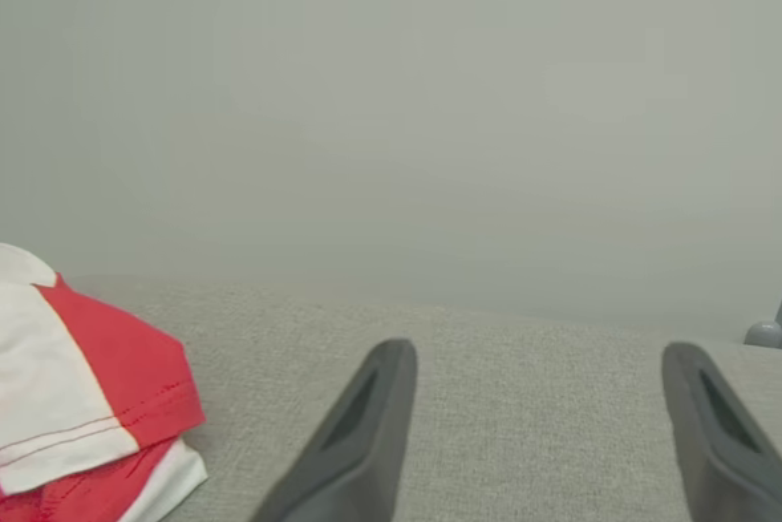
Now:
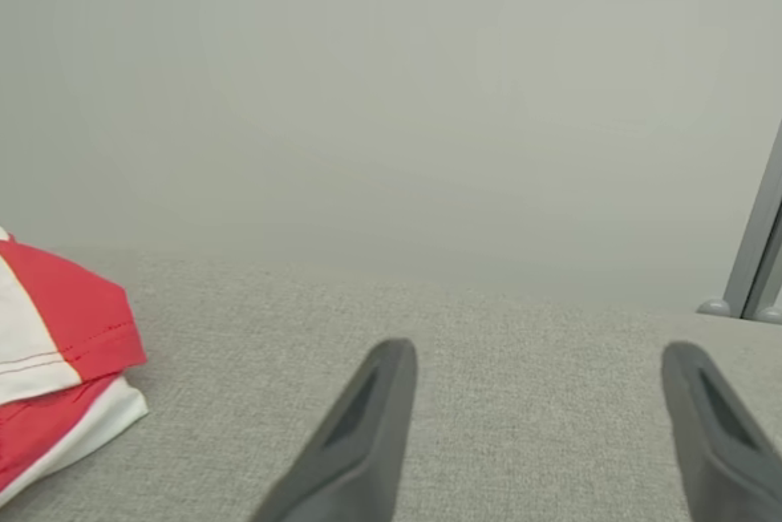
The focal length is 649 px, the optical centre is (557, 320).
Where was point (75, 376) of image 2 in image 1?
[132, 443]
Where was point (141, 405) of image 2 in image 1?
[200, 470]
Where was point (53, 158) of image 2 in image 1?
[93, 174]
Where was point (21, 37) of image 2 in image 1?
[62, 52]
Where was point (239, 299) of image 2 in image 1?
[294, 339]
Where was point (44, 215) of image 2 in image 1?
[83, 231]
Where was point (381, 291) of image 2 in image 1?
[439, 328]
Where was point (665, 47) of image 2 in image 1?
[724, 61]
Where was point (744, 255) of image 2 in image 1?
out of view
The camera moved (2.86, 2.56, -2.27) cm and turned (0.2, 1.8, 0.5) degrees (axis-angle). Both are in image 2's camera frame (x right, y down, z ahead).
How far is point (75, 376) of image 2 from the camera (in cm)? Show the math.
Same point in image 1: (132, 443)
Lens distortion: too large to triangulate
Estimated depth ≈ 25.7 cm
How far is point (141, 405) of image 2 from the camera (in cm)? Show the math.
Same point in image 1: (200, 470)
Lens distortion: small
Corrected for the turn = (200, 470) rotated by (-0.2, -1.8, -0.5) degrees = (174, 478)
Disparity in y = 478 − 405 = 73 px
Pixels from centre = 478 − 320 = 158 px
Depth = (focal length × move down − pixels from centre × move ahead) ÷ disparity = (649 × 2.56 − 158 × (-2.27)) ÷ 73 = (1661.44 − (-358.66)) ÷ 73 = 2020.1 ÷ 73 = 27.7 cm
